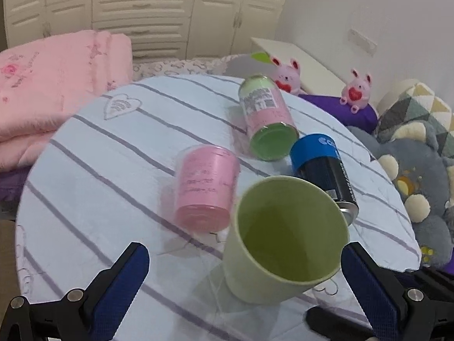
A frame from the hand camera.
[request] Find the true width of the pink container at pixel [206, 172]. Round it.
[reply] 5 centimeters.
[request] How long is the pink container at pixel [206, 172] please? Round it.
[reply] 9 centimeters.
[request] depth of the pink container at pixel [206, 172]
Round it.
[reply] 22 centimeters.
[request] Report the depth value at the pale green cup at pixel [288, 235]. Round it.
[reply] 20 centimeters.
